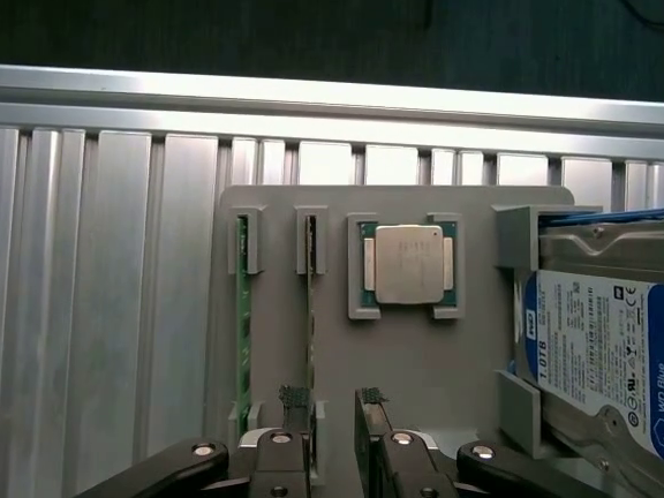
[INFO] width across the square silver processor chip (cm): 3.7
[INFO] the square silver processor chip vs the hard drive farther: square silver processor chip
